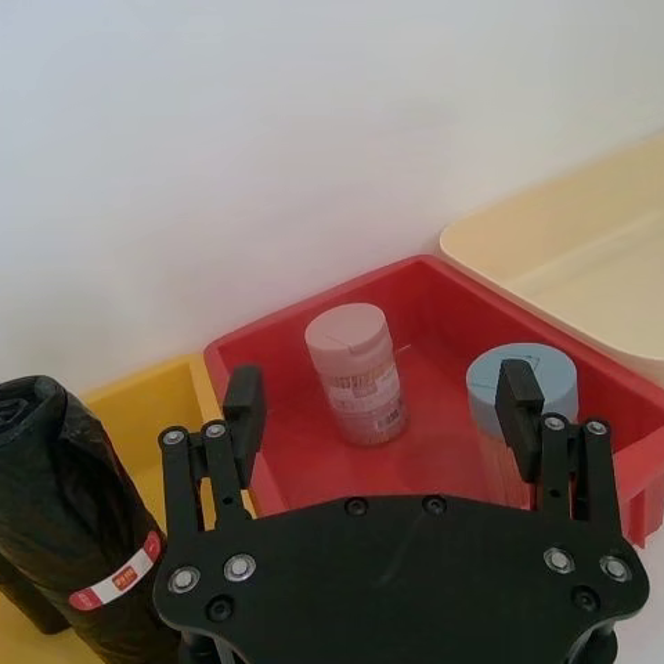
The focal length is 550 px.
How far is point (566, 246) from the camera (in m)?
0.515
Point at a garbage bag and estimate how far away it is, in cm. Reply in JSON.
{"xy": [21, 457], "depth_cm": 16.4}
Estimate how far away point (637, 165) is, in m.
0.515
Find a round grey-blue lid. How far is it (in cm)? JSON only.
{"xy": [552, 365], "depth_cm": 25.5}
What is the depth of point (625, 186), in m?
0.520
